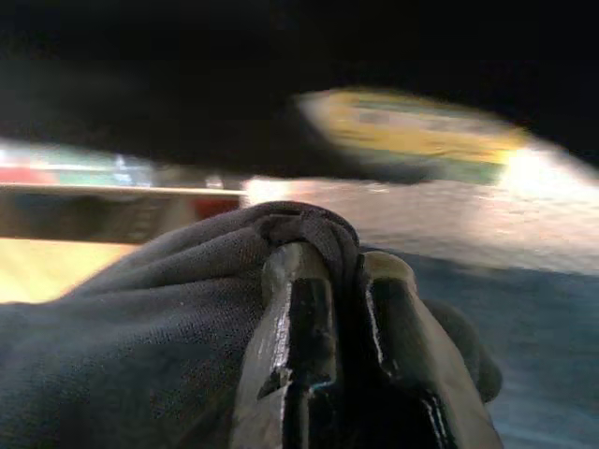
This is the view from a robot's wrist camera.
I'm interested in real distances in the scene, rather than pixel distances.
The straight-line distance between the spot at (109, 292) and the spot at (300, 308) is 7.1 centimetres.
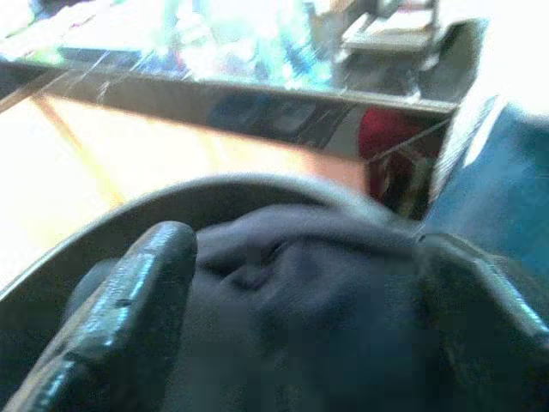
The straight-line distance between the spot at (294, 301) and the spot at (515, 287) is 5.9 centimetres.
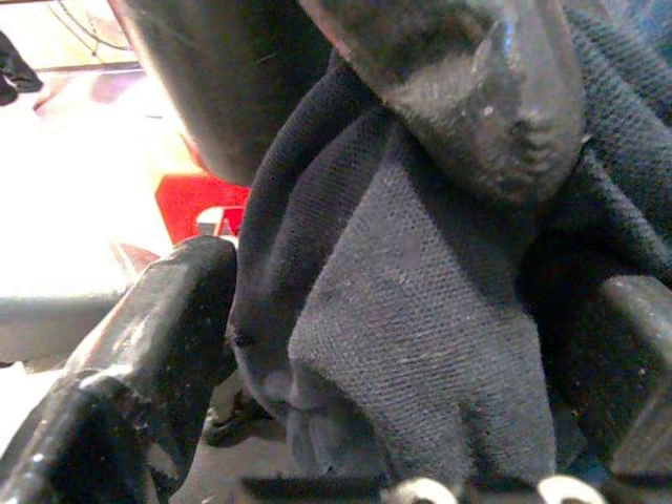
The straight-line distance between the spot at (326, 281) and the spot at (323, 365) is 1.7 centimetres.
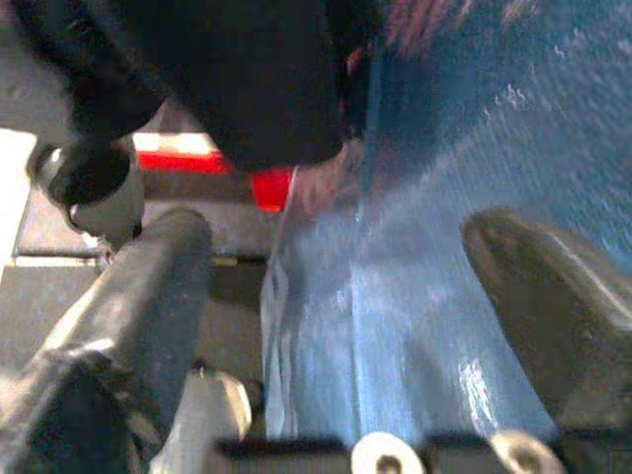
The straight-line distance between the spot at (32, 232) and the spot at (559, 388) is 92.6 centimetres.
